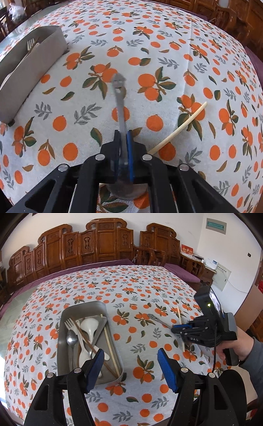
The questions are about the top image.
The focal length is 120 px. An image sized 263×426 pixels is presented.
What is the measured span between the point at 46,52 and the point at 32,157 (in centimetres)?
16.9

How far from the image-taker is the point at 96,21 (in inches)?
10.28

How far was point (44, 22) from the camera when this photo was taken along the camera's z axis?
12.26 inches

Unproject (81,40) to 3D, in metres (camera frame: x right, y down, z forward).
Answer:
(-0.106, -0.146, 0.214)

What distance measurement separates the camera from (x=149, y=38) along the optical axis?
0.220 m

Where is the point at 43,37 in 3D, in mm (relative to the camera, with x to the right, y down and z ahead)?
(-214, -172, 194)

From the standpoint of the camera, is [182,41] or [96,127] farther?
[182,41]

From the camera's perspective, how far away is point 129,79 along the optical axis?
0.166 meters

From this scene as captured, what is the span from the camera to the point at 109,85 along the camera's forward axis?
0.524 feet

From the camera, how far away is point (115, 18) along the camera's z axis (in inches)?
10.66

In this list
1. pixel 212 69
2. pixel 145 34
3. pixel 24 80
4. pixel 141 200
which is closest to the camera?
pixel 141 200

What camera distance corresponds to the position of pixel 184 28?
0.269 meters

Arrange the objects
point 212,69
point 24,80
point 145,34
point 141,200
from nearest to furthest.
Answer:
point 141,200 < point 24,80 < point 212,69 < point 145,34

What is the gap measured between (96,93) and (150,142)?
9.2 centimetres

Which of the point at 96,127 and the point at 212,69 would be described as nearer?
the point at 96,127

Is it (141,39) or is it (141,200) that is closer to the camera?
(141,200)

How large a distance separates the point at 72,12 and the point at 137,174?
566mm

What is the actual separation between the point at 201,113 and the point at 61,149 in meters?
0.188

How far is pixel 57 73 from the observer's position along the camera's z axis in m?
0.169

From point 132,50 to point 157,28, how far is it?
0.126 metres

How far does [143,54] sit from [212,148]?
184 mm

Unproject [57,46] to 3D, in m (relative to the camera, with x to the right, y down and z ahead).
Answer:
(-0.133, -0.111, 0.167)

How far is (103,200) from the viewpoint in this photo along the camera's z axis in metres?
0.095
